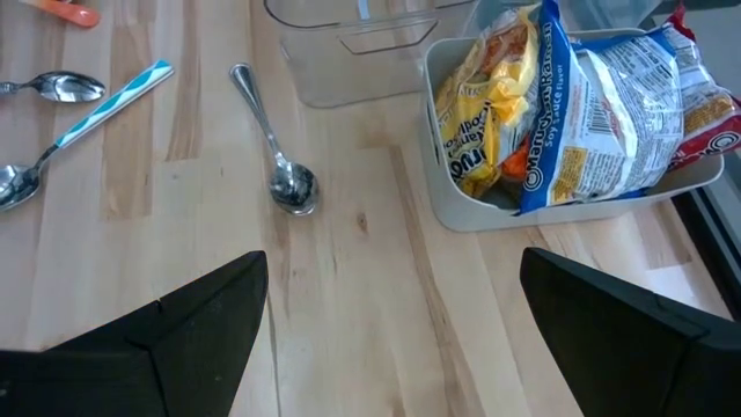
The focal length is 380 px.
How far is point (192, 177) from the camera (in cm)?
32.6
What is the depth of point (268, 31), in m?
0.390
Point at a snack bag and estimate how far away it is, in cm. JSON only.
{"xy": [484, 100], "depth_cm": 24.8}
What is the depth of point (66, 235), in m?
0.303
